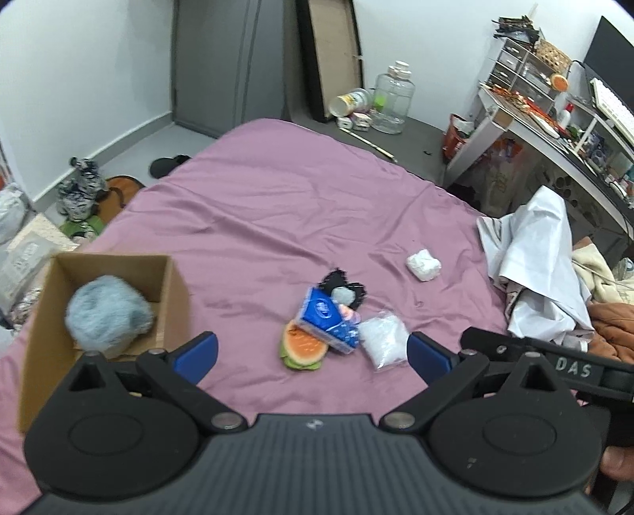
1. the black plush at [343, 291] further from lens than the purple bed sheet at [258, 206]
[A] No
[B] Yes
[A] No
2. closer to camera: the spot at pixel [358, 301] or the spot at pixel [435, 435]?
[A] the spot at pixel [358, 301]
[B] the spot at pixel [435, 435]
[B] the spot at pixel [435, 435]
3. what depth is the blue tissue pack at [327, 319] at
[A] 12 in
[B] 20 in
[C] 7 in
[D] 4 in
[A] 12 in
4. please estimate depth for the desk at [526, 129]
[A] 17 in
[B] 36 in
[A] 17 in
5. Give me the range from the camera to the burger-shaped plush at [303, 351].
[A] 12 in
[B] 8 in
[A] 12 in
6. Give the 3D distance separating the blue tissue pack at [327, 319] and the fluffy blue-grey plush at [107, 315].
[A] 14 in
[B] 9 in
[C] 6 in
[B] 9 in
7. What distance is the cardboard box at [174, 301] from the camera at?
[A] 10 in
[B] 22 in
[C] 5 in
[A] 10 in
